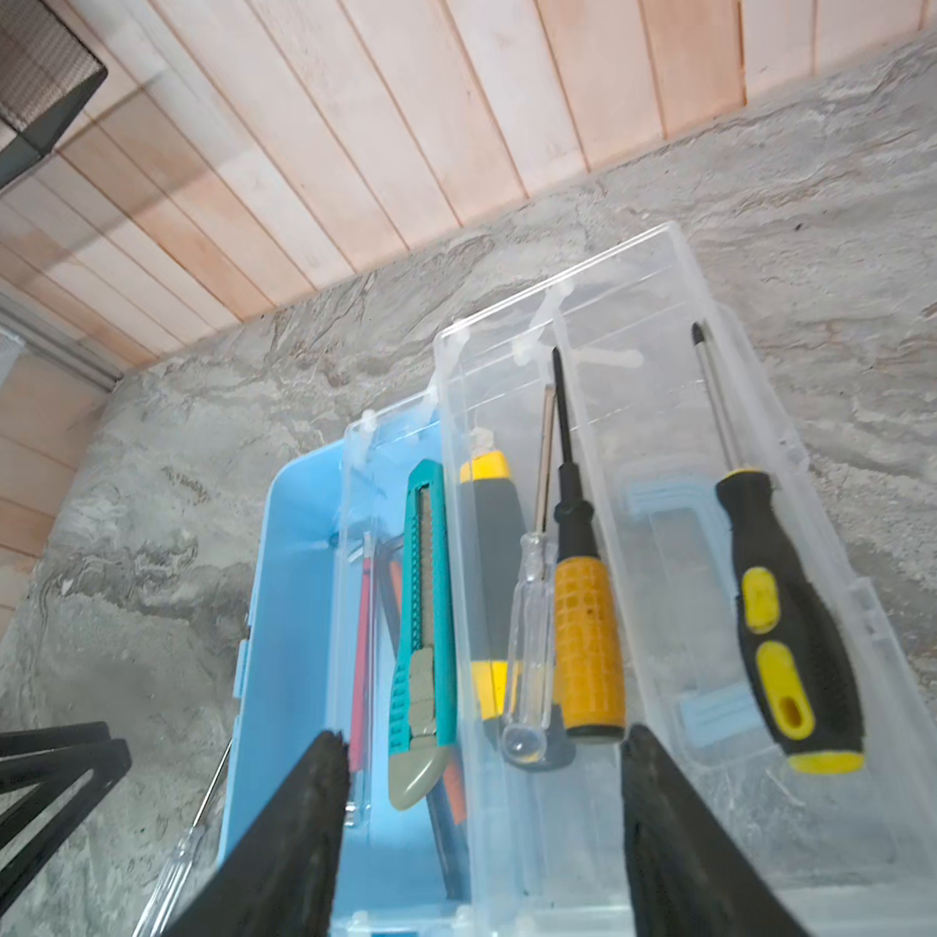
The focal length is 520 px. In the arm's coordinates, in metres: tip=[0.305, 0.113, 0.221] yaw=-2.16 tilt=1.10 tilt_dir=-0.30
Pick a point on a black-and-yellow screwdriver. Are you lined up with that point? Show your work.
Black-and-yellow screwdriver: at (782, 617)
Where the gripper would land, going straight down: (680, 790)
Error right in the picture: about 0.058 m
Error up in the picture: about 0.036 m
Picture right, in the arm's axes = (cos(yaw), sin(yaw)) = (cos(-2.16), sin(-2.16)) = (-0.556, -0.831)
Picture up, in the arm's axes = (-sin(yaw), cos(yaw)) = (0.831, -0.556)
Move = error right * picture right + error up * picture up = 0.058 * (-0.556, -0.831) + 0.036 * (0.831, -0.556) = (-0.002, -0.068) m
New position = tip + move = (0.305, 0.113) + (-0.002, -0.068) = (0.303, 0.045) m
Distance to move = sqrt((-0.002)^2 + (-0.068)^2) = 0.068 m
Lined up (within 0.02 m)? 0.068 >= 0.02, so no
